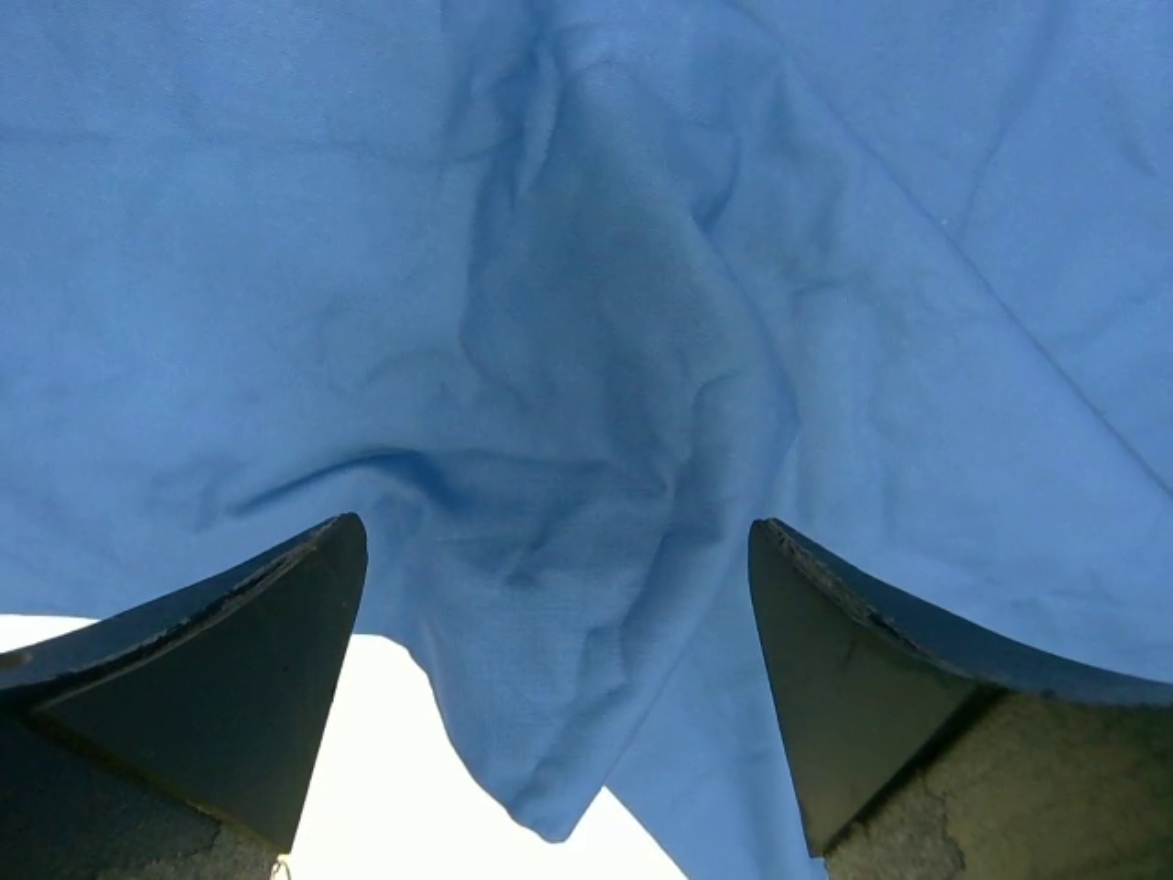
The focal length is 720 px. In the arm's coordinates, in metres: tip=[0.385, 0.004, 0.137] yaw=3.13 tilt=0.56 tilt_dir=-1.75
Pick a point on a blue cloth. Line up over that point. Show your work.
Blue cloth: pixel (569, 288)
Where the gripper would land: (539, 388)
Gap right in the image ~ 0.011 m
Gap up in the image ~ 0.035 m
Image right, in the arm's axes = (cos(yaw), sin(yaw)) = (cos(3.13), sin(3.13)) = (-1.000, 0.012)
Image up, in the arm's axes = (-sin(yaw), cos(yaw)) = (-0.012, -1.000)
Move = gap right * image right + gap up * image up = 0.011 * (-1.000, 0.012) + 0.035 * (-0.012, -1.000) = (-0.011, -0.035) m
Goal = tip + move = (0.385, 0.004) + (-0.011, -0.035) = (0.374, -0.031) m
Length of the move = sqrt((-0.011)**2 + (-0.035)**2) = 0.037 m
Lined up before the move (within 0.02 m)? 0.037 >= 0.02, so no
